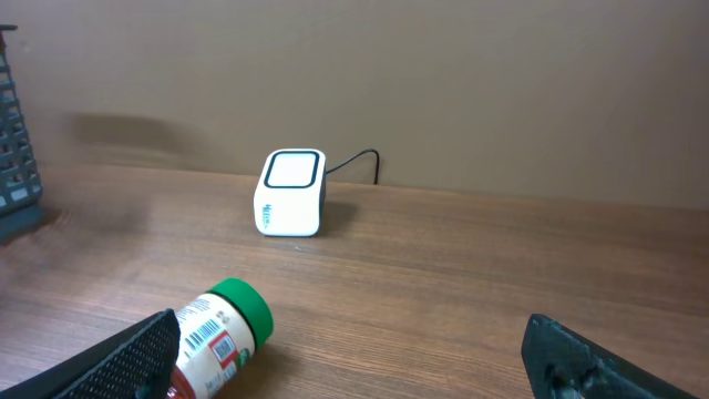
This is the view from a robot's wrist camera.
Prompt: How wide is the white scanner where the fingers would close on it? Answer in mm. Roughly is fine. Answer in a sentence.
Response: The white scanner is approximately 94 mm in width.

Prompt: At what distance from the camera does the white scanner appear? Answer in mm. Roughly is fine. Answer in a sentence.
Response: In camera coordinates, the white scanner has a depth of 476 mm.

